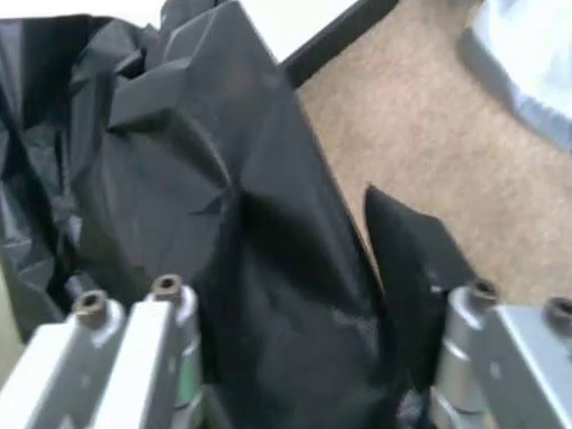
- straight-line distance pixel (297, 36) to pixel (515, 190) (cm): 32
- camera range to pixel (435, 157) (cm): 50
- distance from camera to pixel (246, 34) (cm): 15
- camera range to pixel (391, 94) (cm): 55
